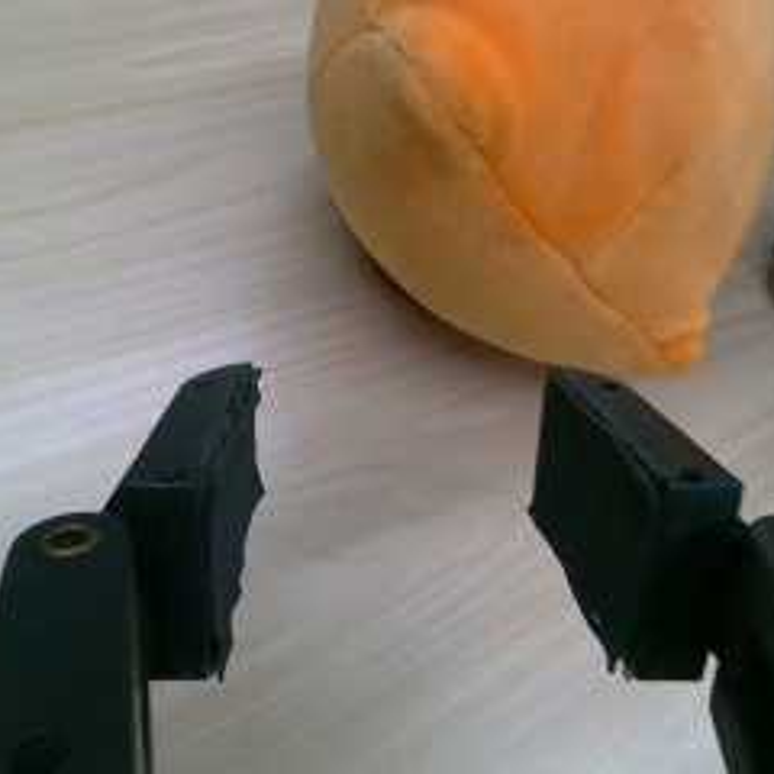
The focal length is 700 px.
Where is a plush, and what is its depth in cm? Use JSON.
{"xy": [543, 130], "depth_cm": 13.1}
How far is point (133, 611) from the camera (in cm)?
6.1
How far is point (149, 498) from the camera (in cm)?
7.5
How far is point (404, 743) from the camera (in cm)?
15.2
